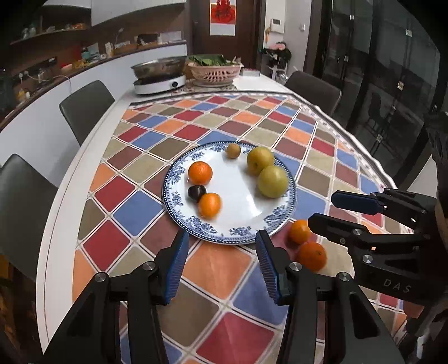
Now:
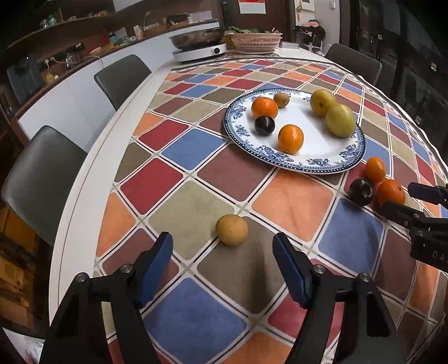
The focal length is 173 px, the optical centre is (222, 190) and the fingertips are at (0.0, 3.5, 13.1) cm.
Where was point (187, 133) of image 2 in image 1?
[133, 196]
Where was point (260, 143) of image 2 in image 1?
[191, 213]
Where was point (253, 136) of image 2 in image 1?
[186, 205]
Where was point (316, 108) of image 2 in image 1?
[251, 168]
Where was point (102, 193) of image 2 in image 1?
[70, 248]
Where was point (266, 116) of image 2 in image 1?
[198, 185]
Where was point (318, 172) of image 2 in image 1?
[237, 243]
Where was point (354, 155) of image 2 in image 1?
[280, 218]
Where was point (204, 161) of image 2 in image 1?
[146, 228]
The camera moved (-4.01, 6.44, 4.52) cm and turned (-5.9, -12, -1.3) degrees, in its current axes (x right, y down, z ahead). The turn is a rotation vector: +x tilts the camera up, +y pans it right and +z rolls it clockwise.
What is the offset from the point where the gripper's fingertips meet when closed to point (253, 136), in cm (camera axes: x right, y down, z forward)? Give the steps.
In image 1: (186, 205)
Lens distortion: small
With the camera's turn undone = (186, 205) rotated by (5.9, 12, 1.3) degrees = (223, 187)
Shift in y = 187 - 136 = 51 px
Pixels from centre = 187 - 190 = -3 px
Depth = (focal length * move down - pixels from centre * move ahead) / shift = (173 * 6.44 - (-3) * 4.52) / 51 = (1114.12 - (-13.56)) / 51 = 1127.68 / 51 = 22.1 cm
Right of the camera ~ 4.2 cm
Down from the camera ~ -7.2 cm
From the fingertips = (right, down, depth) - fingertips = (4.2, -7.2, 22.1) - (0.0, 3.5, 13.1) = (4.2, -10.7, 9.0) cm
If I closed now, would that point be between the fingertips? no
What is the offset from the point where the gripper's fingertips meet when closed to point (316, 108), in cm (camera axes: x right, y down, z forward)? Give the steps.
In image 1: (251, 168)
Lens distortion: too large to triangulate
Estimated depth ~ 22.1 cm
Right of the camera ~ 15.0 cm
Down from the camera ~ -13.0 cm
From the fingertips = (right, down, depth) - fingertips = (15.0, -13.0, 22.1) - (0.0, 3.5, 13.1) = (15.0, -16.5, 9.0) cm
If I closed now, would that point be between the fingertips? no
